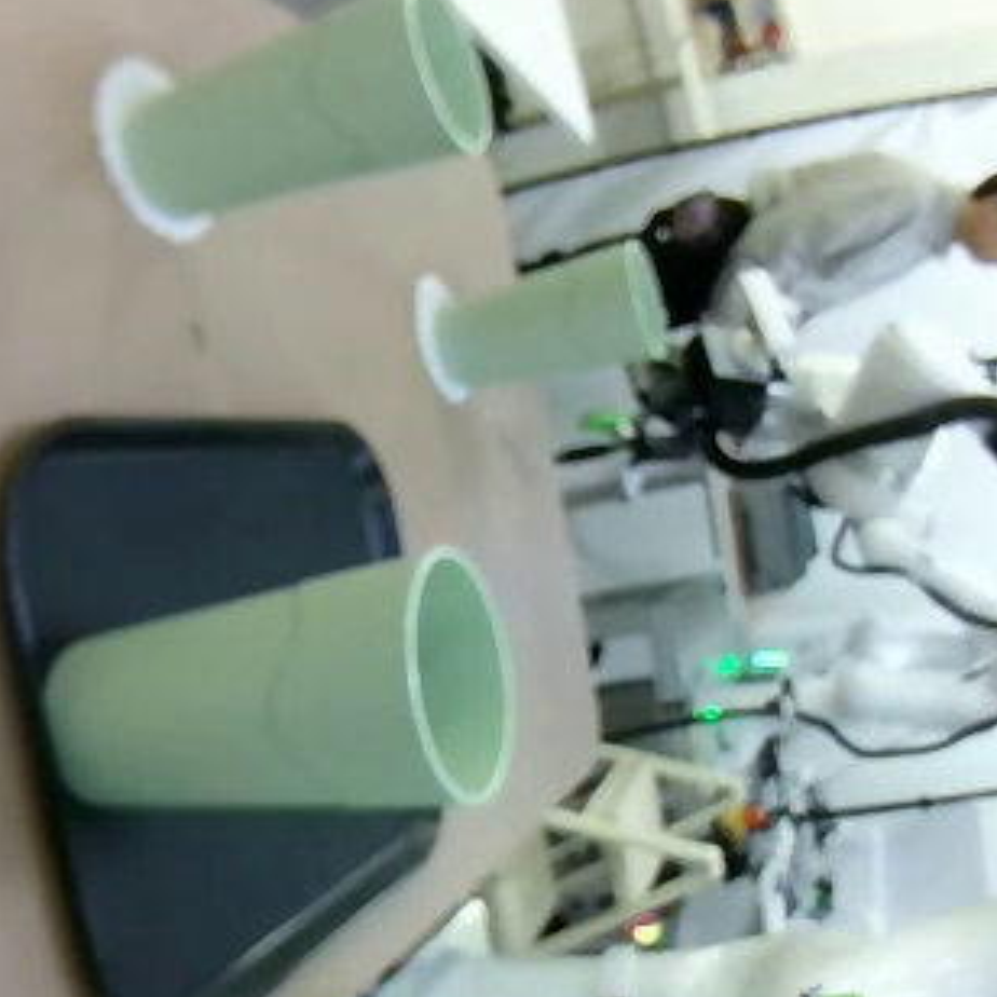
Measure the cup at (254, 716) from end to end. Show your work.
True size ≈ 17.2 cm
Edge pixels: (52, 757), (506, 666)
Size in the image = √((506 - 52)² + (757 - 666)²) = 463 px
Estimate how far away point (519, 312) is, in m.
0.803
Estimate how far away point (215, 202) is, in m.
0.541
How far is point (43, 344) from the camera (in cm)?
46.3
